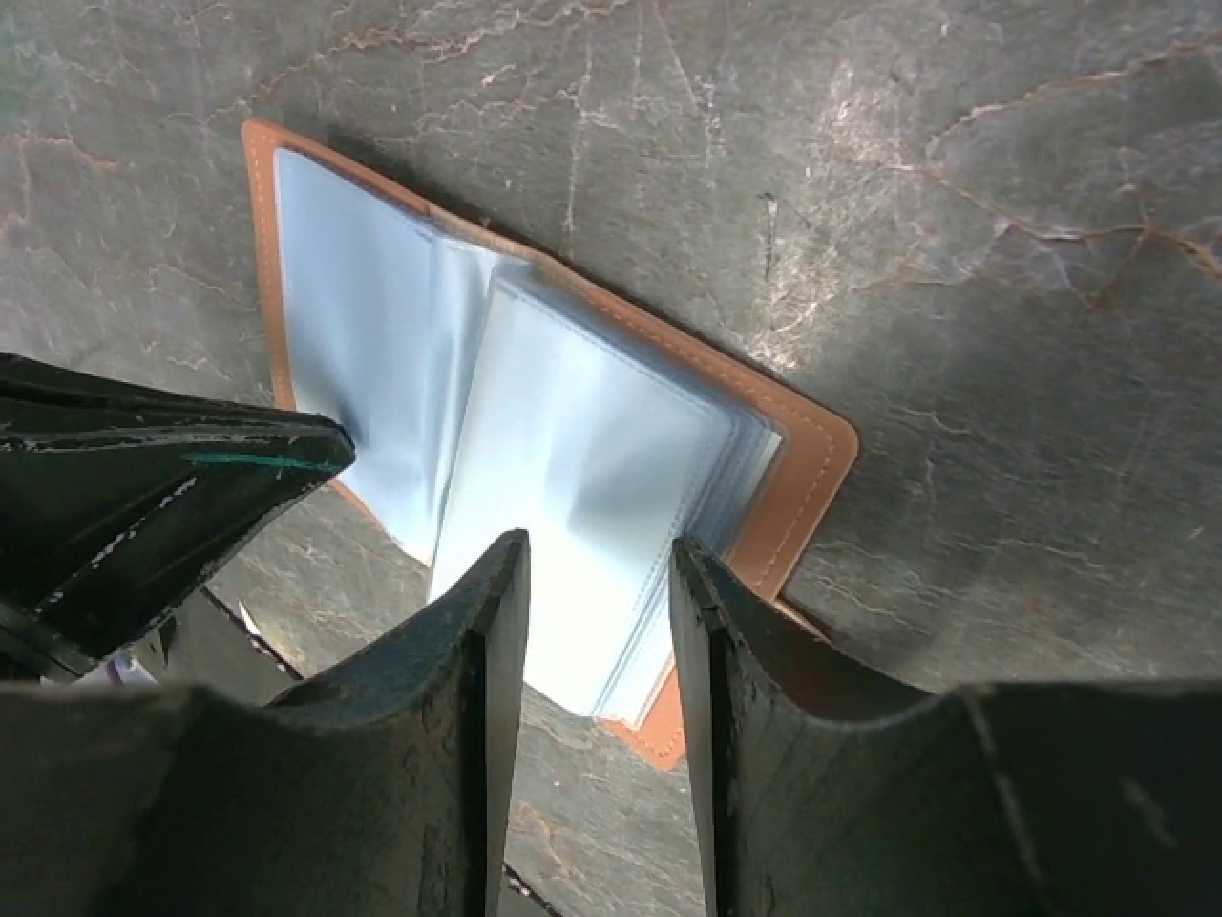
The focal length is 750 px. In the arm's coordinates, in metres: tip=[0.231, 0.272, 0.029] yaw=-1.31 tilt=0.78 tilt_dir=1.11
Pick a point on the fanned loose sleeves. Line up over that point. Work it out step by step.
Fanned loose sleeves: pixel (594, 461)
Going straight down, the gripper lands at: (612, 539)
Gap right in the image: about -0.004 m
Gap up in the image: about 0.017 m
Image right, in the arm's axes = (cos(yaw), sin(yaw)) = (cos(-1.31), sin(-1.31)) = (0.258, -0.966)
Image up, in the arm's axes = (-sin(yaw), cos(yaw)) = (0.966, 0.258)
Move = gap right * image right + gap up * image up = -0.004 * (0.258, -0.966) + 0.017 * (0.966, 0.258) = (0.015, 0.008) m
Target = tip + move = (0.231, 0.272) + (0.015, 0.008) = (0.246, 0.280) m
Length of the move = sqrt(0.015^2 + 0.008^2) = 0.017 m
Lined up to begin with (within 0.02 m)? 0.017 < 0.02, so yes
